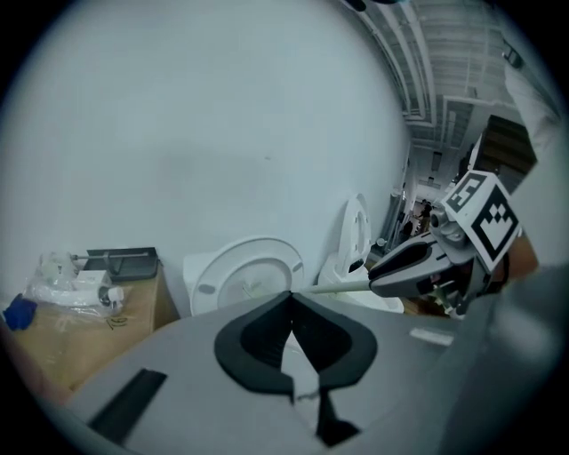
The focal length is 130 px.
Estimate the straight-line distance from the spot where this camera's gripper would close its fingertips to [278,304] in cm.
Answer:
2.7

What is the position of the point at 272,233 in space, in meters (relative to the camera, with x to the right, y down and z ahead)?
(-0.069, 0.033, 0.647)

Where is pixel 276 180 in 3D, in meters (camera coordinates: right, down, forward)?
(-0.046, -0.198, 0.561)

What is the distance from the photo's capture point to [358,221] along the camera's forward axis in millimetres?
1001

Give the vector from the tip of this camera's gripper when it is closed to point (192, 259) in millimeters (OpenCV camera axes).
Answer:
(-268, 39, 212)

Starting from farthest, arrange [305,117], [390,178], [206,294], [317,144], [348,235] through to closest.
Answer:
[390,178]
[348,235]
[317,144]
[305,117]
[206,294]

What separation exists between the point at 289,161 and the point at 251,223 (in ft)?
1.063

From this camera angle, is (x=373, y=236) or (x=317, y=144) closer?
(x=317, y=144)

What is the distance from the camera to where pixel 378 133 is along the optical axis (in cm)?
99.5

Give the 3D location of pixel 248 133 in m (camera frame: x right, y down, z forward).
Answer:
(-0.139, -0.339, 0.423)

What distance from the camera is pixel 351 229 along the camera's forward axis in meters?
0.819

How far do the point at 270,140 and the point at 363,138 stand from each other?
2.756 feet

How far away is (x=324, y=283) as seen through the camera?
953 millimetres

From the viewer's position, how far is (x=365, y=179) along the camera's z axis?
107.3cm

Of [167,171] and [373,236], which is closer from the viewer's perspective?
[167,171]

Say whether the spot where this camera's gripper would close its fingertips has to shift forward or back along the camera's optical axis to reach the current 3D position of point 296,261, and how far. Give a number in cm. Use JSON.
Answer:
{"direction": "forward", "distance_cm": 31.3}

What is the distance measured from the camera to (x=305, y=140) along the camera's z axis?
22.59 inches

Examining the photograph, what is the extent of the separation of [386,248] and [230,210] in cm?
233.6

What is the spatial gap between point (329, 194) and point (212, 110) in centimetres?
72.6

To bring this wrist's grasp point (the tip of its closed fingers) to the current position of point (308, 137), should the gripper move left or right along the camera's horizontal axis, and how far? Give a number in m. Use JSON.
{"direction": "right", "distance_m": 0.100}

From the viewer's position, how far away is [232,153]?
1.376 ft

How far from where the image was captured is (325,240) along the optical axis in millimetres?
970

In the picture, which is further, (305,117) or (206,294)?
(305,117)

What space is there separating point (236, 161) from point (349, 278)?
3.226 ft

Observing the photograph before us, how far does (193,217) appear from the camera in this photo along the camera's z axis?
414 mm

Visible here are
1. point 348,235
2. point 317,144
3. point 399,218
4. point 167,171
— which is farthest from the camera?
point 399,218

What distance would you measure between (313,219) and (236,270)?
0.591 m
